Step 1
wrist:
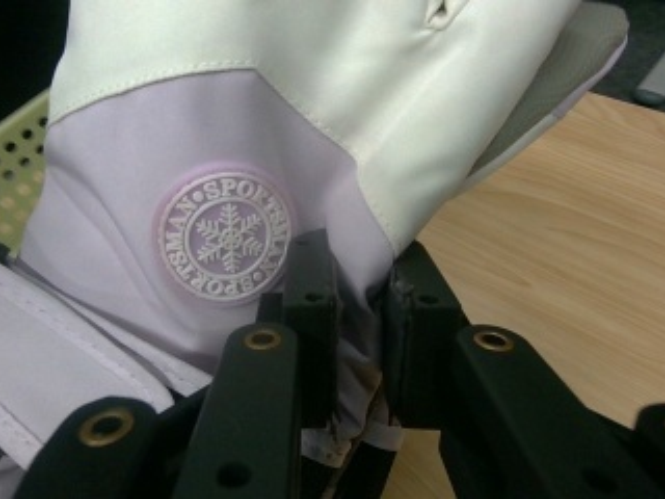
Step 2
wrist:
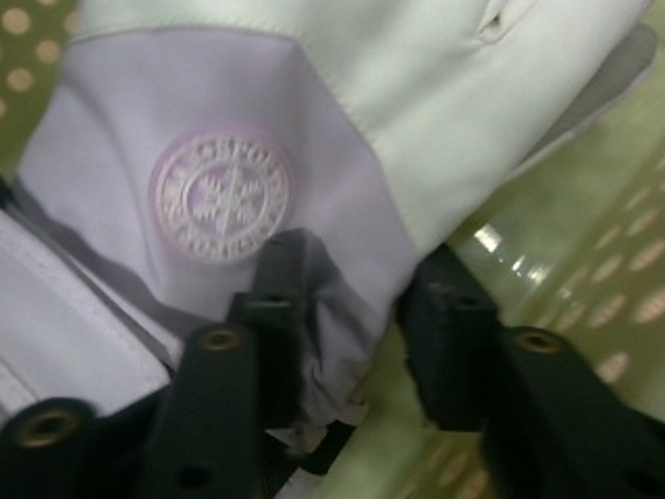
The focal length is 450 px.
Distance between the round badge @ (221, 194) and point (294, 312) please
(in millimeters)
27
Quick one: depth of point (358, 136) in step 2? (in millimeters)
83
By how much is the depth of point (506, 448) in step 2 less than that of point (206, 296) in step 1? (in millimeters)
26
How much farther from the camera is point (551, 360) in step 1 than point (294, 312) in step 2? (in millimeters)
184
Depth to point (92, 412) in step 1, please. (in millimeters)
57
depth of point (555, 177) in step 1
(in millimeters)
331
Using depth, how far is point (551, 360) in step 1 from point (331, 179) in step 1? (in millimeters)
220
